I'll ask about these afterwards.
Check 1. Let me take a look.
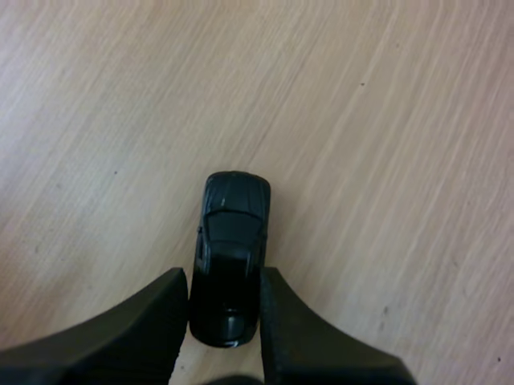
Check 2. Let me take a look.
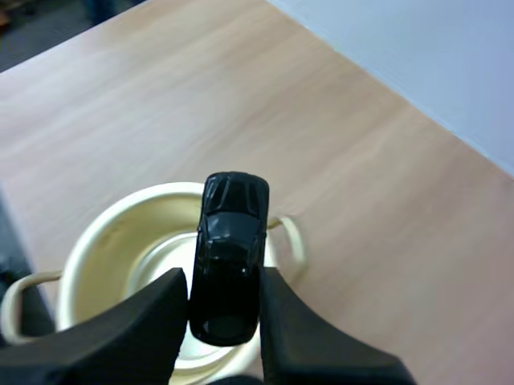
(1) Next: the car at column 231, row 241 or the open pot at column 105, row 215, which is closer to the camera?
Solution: The car
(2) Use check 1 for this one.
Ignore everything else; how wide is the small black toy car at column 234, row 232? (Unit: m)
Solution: 0.025m
